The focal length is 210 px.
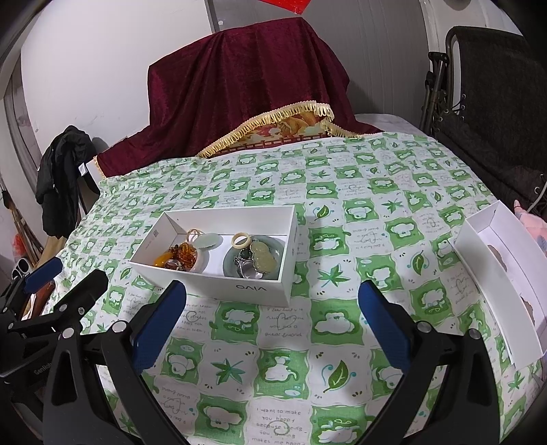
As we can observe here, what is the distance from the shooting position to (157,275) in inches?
7.89

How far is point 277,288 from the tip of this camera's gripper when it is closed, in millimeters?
36

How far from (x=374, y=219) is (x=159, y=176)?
19.88 inches

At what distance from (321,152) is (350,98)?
0.42 meters

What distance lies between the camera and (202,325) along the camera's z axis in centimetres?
18.2

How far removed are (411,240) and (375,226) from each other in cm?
4.8

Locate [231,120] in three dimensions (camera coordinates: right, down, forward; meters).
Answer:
(-0.094, -0.239, 0.436)

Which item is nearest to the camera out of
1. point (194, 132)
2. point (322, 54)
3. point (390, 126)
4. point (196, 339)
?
point (196, 339)

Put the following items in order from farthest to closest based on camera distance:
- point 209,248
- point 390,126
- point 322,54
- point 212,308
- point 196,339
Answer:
point 390,126 → point 322,54 → point 209,248 → point 212,308 → point 196,339

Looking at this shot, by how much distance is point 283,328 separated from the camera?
0.554ft

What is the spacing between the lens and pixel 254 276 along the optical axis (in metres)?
0.21

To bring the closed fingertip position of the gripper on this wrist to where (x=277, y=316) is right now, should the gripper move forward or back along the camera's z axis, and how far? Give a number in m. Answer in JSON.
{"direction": "forward", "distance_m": 0.049}

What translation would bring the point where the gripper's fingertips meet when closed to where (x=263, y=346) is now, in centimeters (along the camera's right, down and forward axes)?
(-0.8, 6.9, 3.0)

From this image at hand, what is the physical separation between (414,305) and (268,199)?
0.24m

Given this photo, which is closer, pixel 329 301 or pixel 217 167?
pixel 329 301

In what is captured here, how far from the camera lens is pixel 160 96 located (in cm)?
38.6

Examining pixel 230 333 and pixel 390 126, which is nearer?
pixel 230 333

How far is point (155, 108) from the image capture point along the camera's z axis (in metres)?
0.40

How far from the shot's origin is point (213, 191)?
0.36 meters

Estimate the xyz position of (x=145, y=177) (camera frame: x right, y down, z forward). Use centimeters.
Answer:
(-35.0, -12.7, 49.6)

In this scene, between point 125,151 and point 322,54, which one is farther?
point 125,151

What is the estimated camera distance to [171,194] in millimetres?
403

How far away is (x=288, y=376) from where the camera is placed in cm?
13.5

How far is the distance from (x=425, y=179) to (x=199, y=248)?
36.5cm

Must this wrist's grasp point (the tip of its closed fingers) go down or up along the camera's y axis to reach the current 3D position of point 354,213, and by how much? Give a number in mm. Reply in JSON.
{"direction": "up", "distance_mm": 49}

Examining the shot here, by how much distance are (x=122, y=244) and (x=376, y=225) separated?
15.67 inches

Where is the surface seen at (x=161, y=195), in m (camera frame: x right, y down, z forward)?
(-0.239, -0.062, 0.408)
